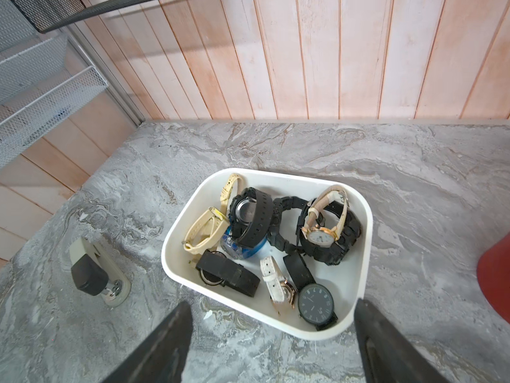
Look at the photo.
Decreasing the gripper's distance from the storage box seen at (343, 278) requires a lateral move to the right.
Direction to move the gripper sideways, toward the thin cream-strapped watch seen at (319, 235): right.
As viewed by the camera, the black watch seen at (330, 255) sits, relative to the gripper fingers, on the right.
